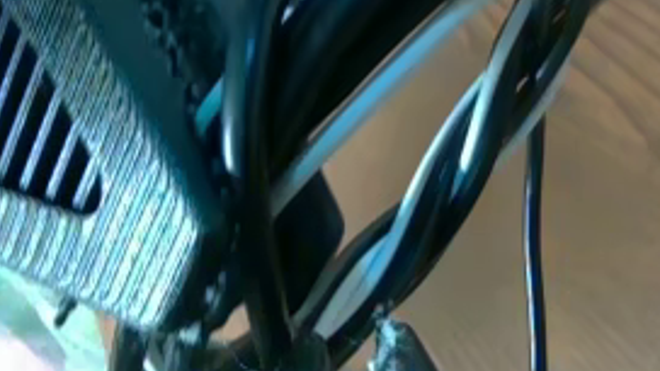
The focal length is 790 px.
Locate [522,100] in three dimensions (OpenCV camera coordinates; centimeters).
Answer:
(3.8, -1.7, 15.3)

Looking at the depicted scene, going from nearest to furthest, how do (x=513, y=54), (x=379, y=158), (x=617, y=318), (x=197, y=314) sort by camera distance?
1. (x=197, y=314)
2. (x=513, y=54)
3. (x=617, y=318)
4. (x=379, y=158)

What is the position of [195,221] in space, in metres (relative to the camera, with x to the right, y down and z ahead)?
(-0.013, 0.003, 0.077)

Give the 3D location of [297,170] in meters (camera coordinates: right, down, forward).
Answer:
(-0.004, -0.002, 0.086)

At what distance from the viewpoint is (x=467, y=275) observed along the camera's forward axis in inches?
17.61

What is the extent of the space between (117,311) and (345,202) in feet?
1.572

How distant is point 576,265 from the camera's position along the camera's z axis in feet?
1.284

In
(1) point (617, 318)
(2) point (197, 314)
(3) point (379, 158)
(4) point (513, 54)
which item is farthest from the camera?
(3) point (379, 158)

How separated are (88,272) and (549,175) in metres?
0.366

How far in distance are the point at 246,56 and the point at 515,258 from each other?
0.361 meters

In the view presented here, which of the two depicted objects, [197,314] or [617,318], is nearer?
[197,314]

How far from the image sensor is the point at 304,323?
93 mm

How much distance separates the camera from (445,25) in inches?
3.38

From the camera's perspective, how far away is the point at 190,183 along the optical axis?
7.8 cm

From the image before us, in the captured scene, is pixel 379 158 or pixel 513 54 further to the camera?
pixel 379 158

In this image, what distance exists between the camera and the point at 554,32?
148mm

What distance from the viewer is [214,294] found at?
0.080 m

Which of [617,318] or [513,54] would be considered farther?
[617,318]

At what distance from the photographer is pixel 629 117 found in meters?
0.392

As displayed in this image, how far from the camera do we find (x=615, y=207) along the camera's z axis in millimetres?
383

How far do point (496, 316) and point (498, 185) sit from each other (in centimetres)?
7.5

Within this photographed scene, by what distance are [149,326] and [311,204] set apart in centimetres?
2.3

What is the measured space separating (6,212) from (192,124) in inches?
1.03
